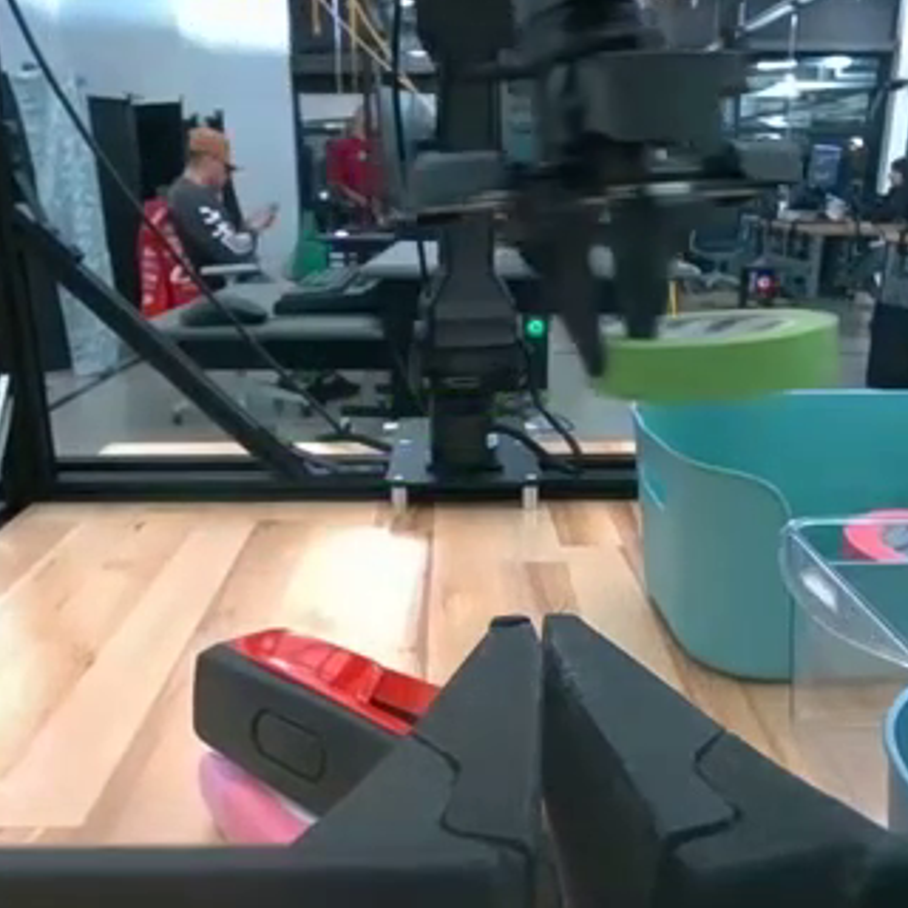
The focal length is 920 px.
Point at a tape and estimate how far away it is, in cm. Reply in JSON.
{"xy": [724, 353], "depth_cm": 41.0}
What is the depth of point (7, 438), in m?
0.750
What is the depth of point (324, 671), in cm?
34.9
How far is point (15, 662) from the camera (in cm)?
51.6
